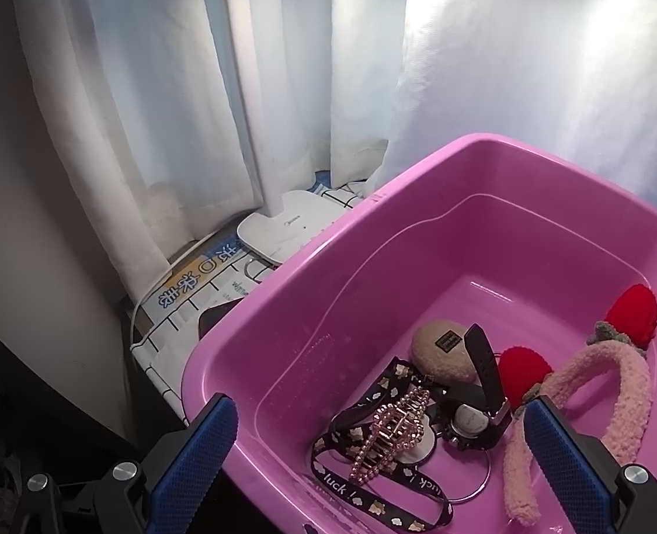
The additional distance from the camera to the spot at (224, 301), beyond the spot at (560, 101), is 16.9 centimeters.
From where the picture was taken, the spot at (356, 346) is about 30.9 centimeters away.
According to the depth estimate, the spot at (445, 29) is 26.7 centimeters from the camera.
